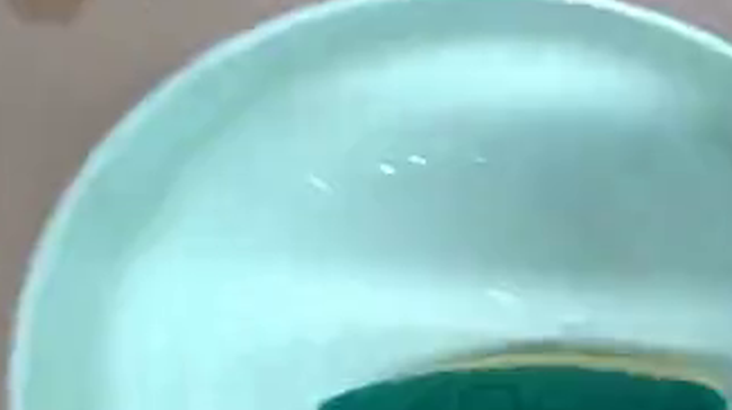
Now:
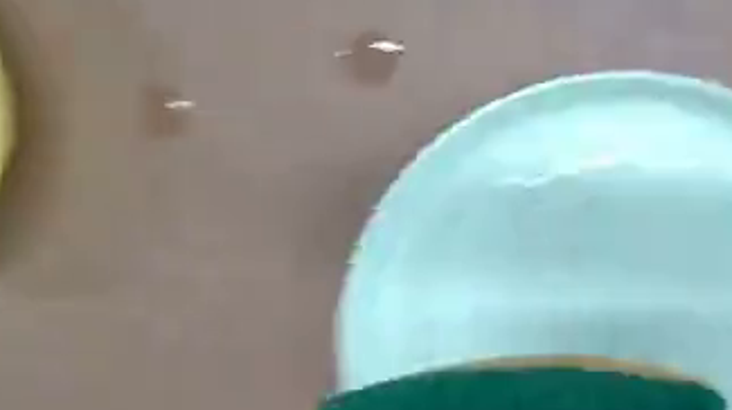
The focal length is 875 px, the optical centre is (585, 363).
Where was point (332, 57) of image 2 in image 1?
out of view
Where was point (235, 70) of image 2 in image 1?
out of view
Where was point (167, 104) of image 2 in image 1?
out of view
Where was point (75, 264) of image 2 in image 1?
out of view
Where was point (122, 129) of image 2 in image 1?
out of view
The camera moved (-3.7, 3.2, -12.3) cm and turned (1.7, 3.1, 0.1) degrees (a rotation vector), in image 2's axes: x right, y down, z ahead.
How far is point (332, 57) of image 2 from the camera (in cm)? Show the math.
Same point in image 1: out of view, so can't triangulate
Estimated depth: about 27.6 cm
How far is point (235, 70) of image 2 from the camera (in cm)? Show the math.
Same point in image 1: out of view, so can't triangulate
Estimated depth: about 27.8 cm
